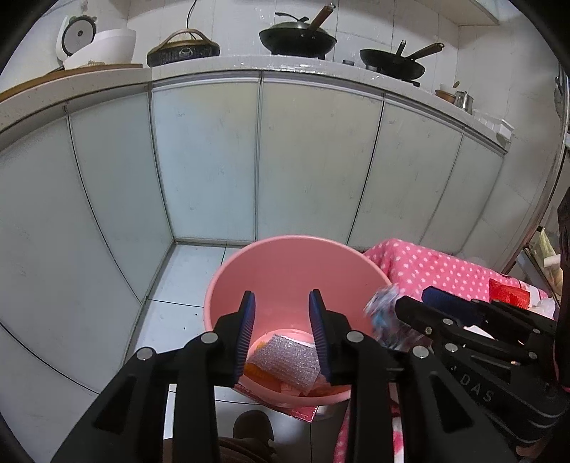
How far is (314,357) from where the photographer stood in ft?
1.055

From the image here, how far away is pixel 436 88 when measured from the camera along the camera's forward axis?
84.4cm

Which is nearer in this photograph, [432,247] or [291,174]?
[291,174]

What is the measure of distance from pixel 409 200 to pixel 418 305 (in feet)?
2.699

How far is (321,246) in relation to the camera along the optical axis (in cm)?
30.8

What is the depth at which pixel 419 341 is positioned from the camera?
128 mm

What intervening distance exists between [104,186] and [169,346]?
20.56 inches

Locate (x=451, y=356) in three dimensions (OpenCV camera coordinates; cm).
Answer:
(7.0, 4.8, 6.2)

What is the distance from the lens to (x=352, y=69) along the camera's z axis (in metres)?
0.481

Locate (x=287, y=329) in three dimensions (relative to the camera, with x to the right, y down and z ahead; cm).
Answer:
(0.8, 17.7, 41.6)

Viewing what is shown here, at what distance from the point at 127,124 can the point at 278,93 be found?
463 mm

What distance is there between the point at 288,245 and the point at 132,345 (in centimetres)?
67.0

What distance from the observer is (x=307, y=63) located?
48.1 centimetres

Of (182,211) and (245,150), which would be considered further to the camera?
(182,211)

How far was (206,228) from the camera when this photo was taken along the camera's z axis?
0.879 meters

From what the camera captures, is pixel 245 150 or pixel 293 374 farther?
pixel 245 150

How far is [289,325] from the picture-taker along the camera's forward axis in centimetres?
41.2

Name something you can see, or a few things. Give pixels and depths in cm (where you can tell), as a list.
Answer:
- white rice cooker [96,46]
- silver mesh scouring cloth [285,363]
- pink bucket [228,285]: 26.1 cm
